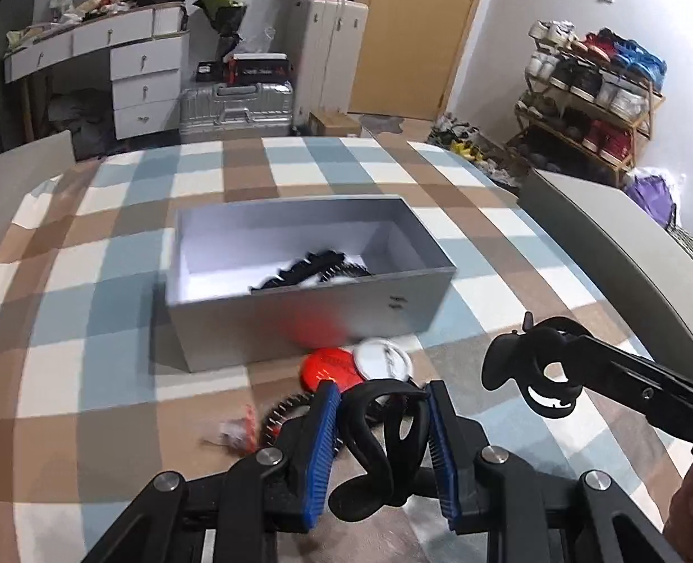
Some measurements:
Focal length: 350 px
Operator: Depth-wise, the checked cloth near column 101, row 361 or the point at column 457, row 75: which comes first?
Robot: The checked cloth near column 101, row 361
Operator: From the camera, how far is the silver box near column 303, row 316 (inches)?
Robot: 8 inches
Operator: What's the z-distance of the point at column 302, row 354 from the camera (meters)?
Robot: 0.23 meters
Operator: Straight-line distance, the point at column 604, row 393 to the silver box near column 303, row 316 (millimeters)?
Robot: 162 millimeters
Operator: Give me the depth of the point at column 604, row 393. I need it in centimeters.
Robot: 10 centimeters
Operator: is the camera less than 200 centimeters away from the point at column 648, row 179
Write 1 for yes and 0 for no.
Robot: 1
